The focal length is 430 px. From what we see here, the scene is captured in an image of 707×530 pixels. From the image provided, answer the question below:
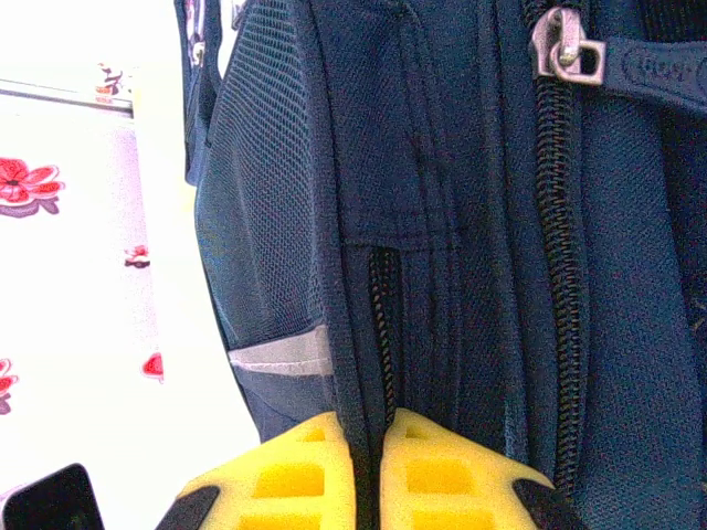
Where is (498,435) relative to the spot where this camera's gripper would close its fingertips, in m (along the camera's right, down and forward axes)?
(0.030, 0.001, 0.002)

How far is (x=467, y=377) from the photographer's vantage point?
93 millimetres

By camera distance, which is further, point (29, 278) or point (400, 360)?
point (29, 278)

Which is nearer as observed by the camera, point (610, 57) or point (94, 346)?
point (610, 57)

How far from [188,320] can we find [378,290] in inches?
19.80

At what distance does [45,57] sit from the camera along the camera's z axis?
530mm

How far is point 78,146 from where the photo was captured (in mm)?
640

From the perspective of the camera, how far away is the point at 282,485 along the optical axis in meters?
0.071

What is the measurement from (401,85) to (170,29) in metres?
0.530

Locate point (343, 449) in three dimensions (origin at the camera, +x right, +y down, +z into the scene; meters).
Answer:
(-0.002, 0.031, 0.073)

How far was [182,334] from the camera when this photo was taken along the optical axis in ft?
1.797

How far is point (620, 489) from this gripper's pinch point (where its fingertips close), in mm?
58

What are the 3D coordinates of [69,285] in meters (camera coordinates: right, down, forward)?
(-0.417, 0.029, 0.618)

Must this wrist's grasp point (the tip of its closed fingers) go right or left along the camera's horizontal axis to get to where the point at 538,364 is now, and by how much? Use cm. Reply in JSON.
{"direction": "right", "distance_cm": 3.7}

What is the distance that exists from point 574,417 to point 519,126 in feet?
0.207

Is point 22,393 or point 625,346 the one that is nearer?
point 625,346

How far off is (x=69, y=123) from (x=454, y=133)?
2.391ft

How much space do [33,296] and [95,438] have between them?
223 millimetres

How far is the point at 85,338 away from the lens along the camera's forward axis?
62.5 centimetres

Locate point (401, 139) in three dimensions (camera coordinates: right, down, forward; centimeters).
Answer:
(0.9, -2.5, 8.5)

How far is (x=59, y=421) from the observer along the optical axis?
1.952ft

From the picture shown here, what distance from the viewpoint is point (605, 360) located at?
0.092m

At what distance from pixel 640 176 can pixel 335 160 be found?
64 mm

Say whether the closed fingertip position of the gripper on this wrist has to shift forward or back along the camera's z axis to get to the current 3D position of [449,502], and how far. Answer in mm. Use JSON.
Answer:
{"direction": "back", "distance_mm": 35}

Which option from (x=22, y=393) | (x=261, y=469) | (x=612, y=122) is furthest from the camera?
(x=22, y=393)

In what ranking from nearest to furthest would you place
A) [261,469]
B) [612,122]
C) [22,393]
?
[261,469]
[612,122]
[22,393]

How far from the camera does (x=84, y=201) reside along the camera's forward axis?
25.18 inches
